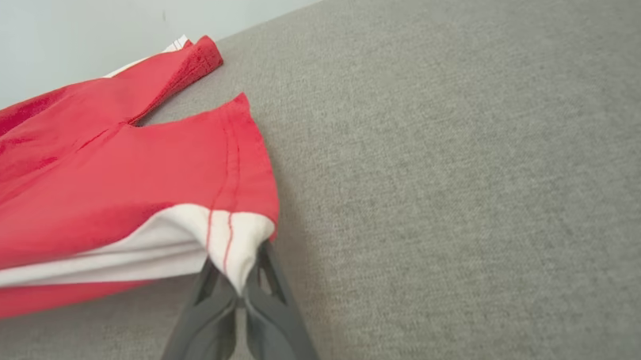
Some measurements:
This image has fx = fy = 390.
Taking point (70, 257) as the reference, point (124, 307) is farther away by 1.3 inches.
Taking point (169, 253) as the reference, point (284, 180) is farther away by 2.4 inches.
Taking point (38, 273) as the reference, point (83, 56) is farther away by 15.2 inches.
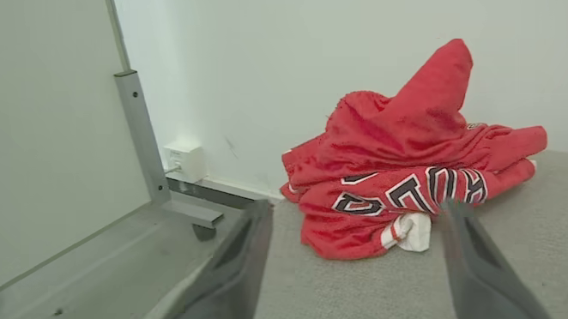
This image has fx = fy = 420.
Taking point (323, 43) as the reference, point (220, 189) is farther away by 12.2 inches.
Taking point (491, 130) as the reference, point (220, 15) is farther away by 20.4 inches.
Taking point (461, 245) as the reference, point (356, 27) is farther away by 25.4 inches.
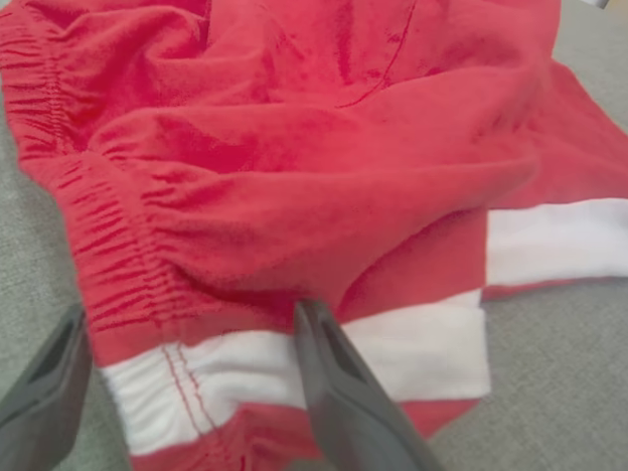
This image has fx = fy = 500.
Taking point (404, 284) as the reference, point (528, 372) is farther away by 1.2 inches.
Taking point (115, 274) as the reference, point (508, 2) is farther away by 5.3 inches.
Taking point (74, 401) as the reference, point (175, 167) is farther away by 1.2 inches.
